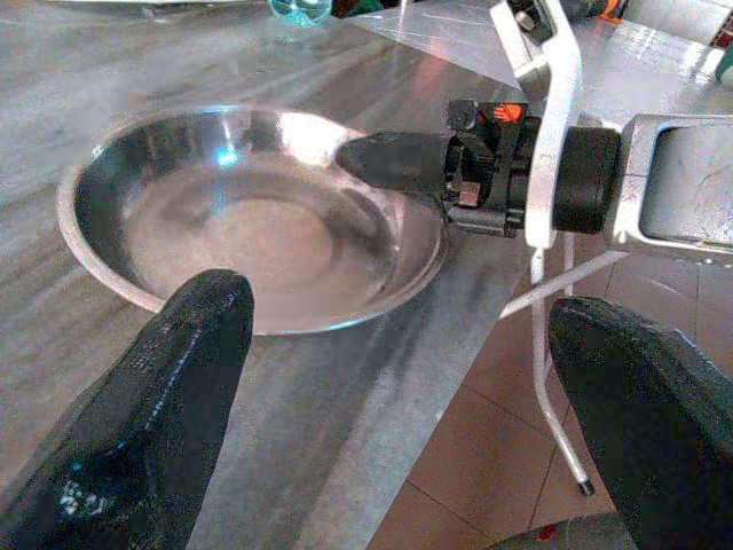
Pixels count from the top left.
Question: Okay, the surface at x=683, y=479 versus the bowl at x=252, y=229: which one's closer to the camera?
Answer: surface at x=683, y=479

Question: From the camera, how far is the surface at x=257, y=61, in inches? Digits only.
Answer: 14.8

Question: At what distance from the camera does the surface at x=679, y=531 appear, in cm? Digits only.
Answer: 6.3

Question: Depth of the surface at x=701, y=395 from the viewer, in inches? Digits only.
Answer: 2.5

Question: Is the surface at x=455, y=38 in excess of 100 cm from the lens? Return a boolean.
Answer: False

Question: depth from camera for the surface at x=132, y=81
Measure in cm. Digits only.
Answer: 30.9

